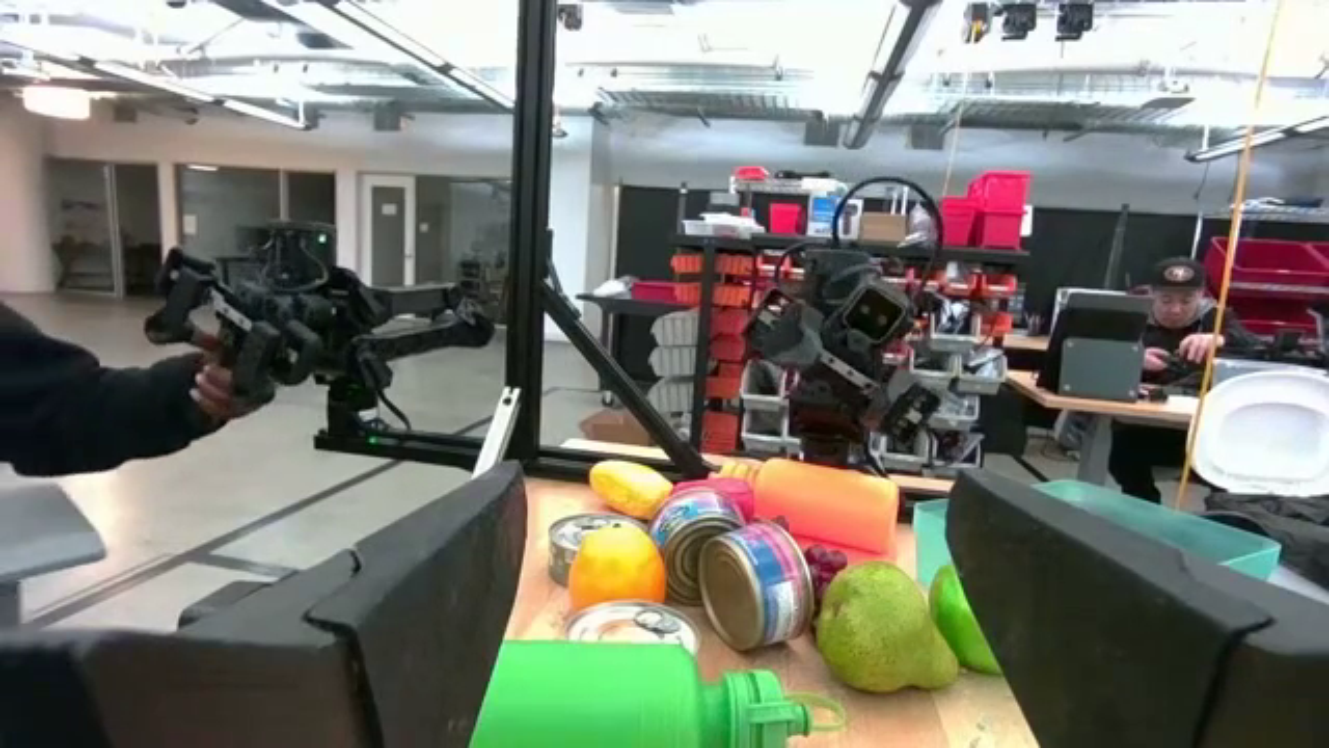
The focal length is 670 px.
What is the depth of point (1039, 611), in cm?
8.2
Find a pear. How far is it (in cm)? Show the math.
Location: (883, 647)
Opposite edges: (826, 664), (926, 612)
Apparent size = √((926 - 826)² + (664 - 612)²) = 113 px
Physical size ≈ 7.1 cm
Depth = focal length × physical size / apparent size = 670 × 7.1 / 113 = 42.1 cm
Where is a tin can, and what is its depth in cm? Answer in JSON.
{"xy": [698, 516], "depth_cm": 52.3}
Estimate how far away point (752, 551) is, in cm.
45.8
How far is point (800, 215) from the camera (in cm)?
267.3
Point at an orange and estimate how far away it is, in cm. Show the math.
Location: (615, 572)
Opposite edges: (571, 570), (660, 561)
Apparent size = √((660 - 571)² + (570 - 561)²) = 89 px
Physical size ≈ 6.4 cm
Depth = focal length × physical size / apparent size = 670 × 6.4 / 89 = 48.2 cm
